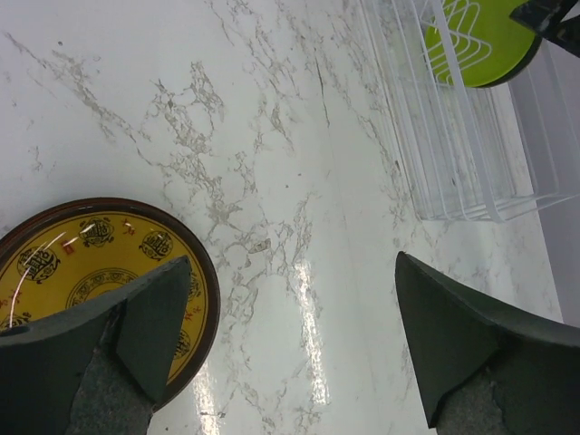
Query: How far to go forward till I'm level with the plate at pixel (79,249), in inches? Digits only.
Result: 2.4
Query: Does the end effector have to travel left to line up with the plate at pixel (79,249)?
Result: yes
